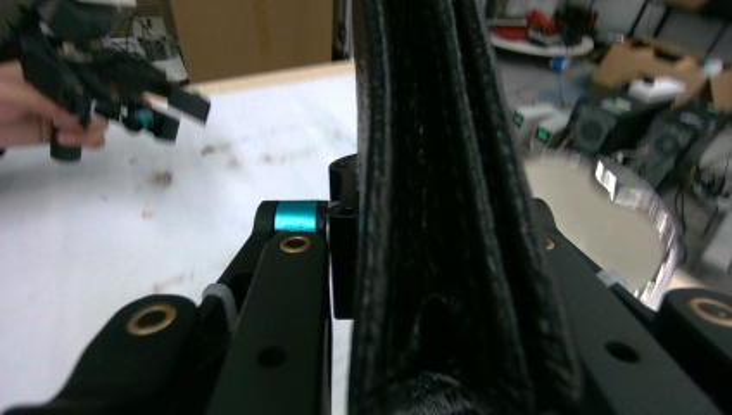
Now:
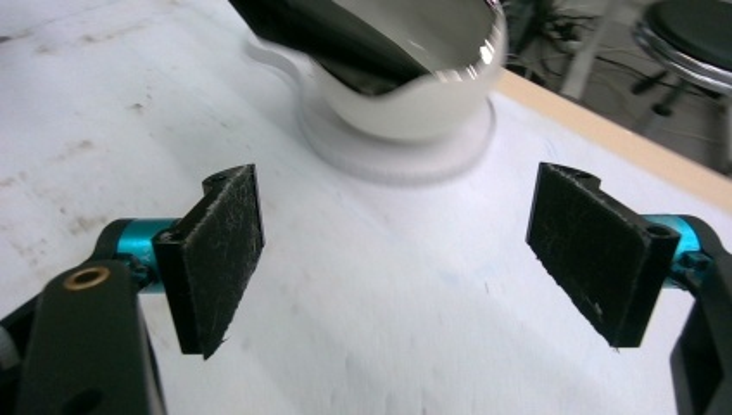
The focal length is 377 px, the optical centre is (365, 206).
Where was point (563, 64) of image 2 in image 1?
[709, 225]
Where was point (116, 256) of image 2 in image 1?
on the gripper
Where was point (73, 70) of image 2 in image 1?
[250, 184]
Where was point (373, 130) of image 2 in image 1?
hidden
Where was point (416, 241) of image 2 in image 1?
out of view
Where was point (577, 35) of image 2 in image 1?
[730, 195]
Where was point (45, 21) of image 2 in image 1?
[241, 138]
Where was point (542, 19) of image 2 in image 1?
[686, 173]
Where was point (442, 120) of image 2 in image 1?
hidden
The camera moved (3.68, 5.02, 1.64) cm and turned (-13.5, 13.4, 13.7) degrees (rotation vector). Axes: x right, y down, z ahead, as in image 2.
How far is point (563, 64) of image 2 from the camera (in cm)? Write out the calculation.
Match in image 1: (709, 225)
Lens distortion: small
Without the rotation = (709, 225) rotated by (13.5, -13.4, -13.7) degrees = (569, 77)
Disparity in y = 77 - 64 = 13 px
Pixels from centre = 77 - 206 = -129 px
Depth = (focal length * move down - pixels from centre * move ahead) / disparity = (377 * 5.02 - (-129) * 1.64) / 13 = (1892.54 - (-211.56)) / 13 = 2104.1 / 13 = 161.9 cm
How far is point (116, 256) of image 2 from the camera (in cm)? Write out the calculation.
Match in image 1: it moves with the camera, so can't triangulate
Estimated depth ~ 7.9 cm
